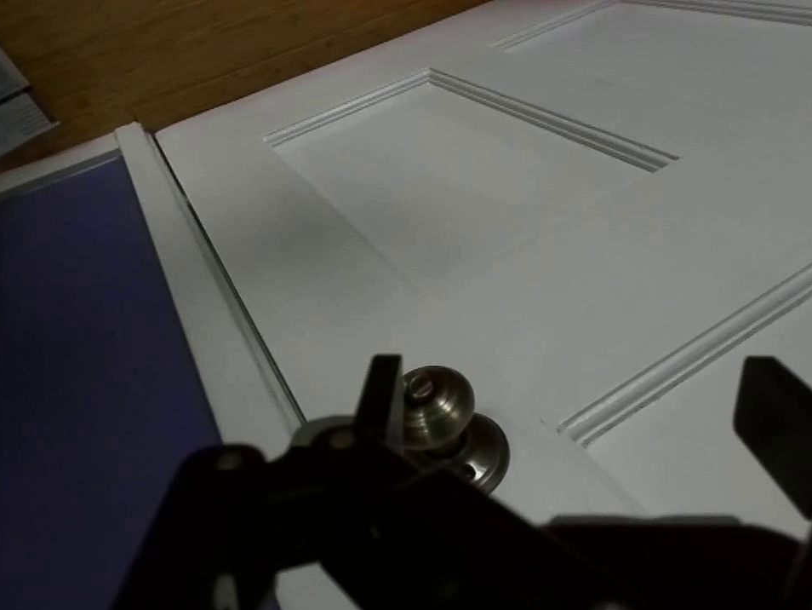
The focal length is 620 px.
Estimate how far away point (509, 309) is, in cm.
46.8
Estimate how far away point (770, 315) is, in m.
0.42
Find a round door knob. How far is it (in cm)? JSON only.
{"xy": [439, 397], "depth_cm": 32.8}
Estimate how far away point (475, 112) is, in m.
0.81
